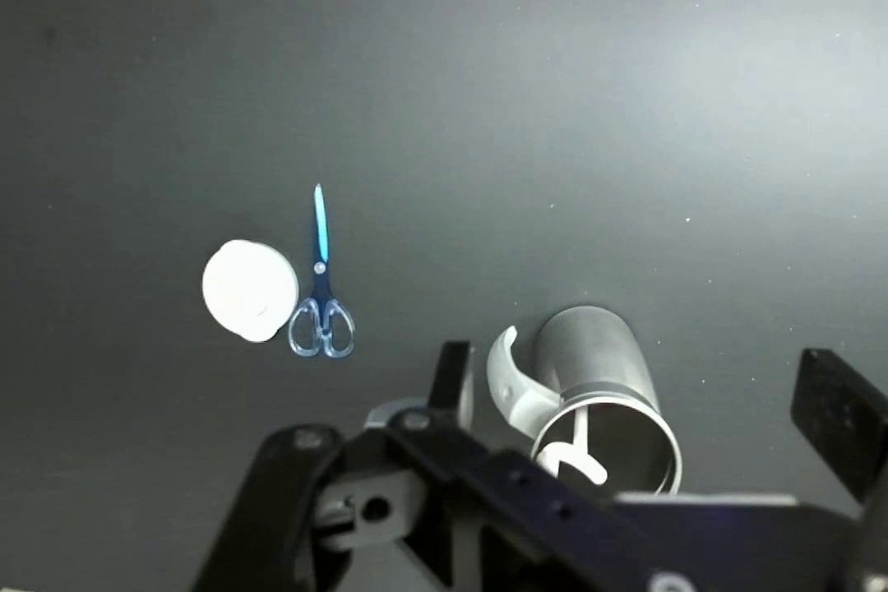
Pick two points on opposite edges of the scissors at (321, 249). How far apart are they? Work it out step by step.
Physical size: about 15.2 cm
Edge pixels: (321, 189), (321, 350)
Apparent size = 350 - 189 = 161 px
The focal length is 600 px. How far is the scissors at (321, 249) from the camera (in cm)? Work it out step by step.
Distance = focal length * physical size / apparent size = 600 * 15.2 / 161 = 56.6 cm
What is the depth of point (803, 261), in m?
0.543
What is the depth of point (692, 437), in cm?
58.1
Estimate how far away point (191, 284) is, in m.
0.575
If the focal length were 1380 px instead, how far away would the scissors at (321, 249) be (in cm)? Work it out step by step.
Distance = focal length * physical size / apparent size = 1380 * 15.2 / 161 = 130.3 cm
